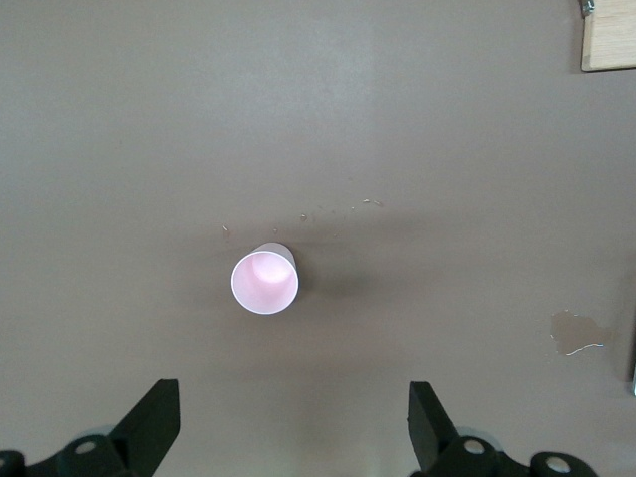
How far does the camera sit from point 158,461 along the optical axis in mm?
129

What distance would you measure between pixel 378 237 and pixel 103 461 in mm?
442

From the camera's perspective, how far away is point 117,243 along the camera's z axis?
0.516 m

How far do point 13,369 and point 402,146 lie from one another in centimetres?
63.3

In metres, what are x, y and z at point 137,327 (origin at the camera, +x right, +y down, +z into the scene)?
(-0.255, 0.125, 0.546)

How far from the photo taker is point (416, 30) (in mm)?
452

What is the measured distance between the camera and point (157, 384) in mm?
141

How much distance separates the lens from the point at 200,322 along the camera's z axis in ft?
1.787

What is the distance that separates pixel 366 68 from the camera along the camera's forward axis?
0.462 meters

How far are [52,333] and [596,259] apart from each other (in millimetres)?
765

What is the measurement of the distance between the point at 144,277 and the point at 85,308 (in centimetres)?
10.0

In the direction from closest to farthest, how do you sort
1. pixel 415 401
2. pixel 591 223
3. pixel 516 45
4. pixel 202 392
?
pixel 415 401 → pixel 516 45 → pixel 591 223 → pixel 202 392

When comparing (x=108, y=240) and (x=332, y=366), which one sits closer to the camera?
(x=108, y=240)

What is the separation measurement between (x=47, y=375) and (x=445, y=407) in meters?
0.592

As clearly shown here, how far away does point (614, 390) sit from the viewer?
57.1cm

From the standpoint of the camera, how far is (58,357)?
0.558 metres

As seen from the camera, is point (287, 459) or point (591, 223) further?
point (287, 459)

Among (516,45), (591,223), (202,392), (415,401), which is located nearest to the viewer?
(415,401)

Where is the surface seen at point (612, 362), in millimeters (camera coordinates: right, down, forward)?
(432, 182, 560)

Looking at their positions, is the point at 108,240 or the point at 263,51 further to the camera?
the point at 108,240

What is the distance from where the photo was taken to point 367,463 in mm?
605

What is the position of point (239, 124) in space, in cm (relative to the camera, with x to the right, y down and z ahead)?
(-9.6, -14.0, 47.8)

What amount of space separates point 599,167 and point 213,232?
0.505 m
